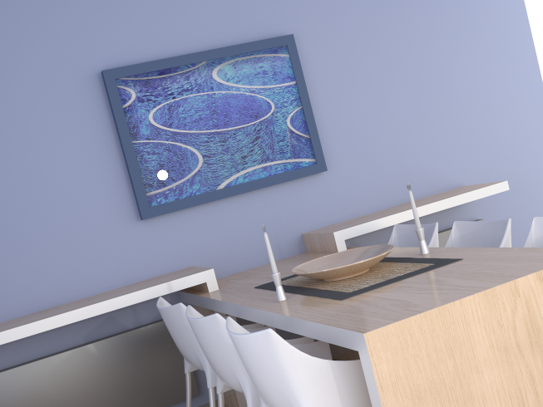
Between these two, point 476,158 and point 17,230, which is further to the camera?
point 476,158

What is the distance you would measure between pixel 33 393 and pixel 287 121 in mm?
2230

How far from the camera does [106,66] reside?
172 inches

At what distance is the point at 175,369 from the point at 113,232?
89cm

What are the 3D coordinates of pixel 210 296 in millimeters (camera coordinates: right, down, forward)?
(-324, 494, 3909)

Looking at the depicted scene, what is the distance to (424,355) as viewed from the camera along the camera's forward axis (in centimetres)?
236

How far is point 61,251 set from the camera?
13.9 ft

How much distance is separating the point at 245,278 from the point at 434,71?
210cm

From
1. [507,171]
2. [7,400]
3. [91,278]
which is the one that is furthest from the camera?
[507,171]

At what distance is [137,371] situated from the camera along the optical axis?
14.0ft

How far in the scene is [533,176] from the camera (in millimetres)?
5481

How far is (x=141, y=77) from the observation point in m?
4.38

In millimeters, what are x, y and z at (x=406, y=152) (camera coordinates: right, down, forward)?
(922, -349, 5096)

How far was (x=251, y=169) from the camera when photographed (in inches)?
181

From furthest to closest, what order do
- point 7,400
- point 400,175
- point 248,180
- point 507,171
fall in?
1. point 507,171
2. point 400,175
3. point 248,180
4. point 7,400

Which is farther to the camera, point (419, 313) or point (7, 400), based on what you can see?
point (7, 400)

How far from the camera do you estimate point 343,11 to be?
4.98 m

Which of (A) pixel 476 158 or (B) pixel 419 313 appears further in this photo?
(A) pixel 476 158

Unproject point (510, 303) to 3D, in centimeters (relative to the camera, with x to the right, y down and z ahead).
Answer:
(81, 34, 250)

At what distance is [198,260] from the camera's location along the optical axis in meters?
4.52

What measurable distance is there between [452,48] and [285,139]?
1487 mm

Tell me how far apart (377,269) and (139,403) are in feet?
5.74

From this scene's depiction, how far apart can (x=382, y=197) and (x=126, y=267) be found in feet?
5.86
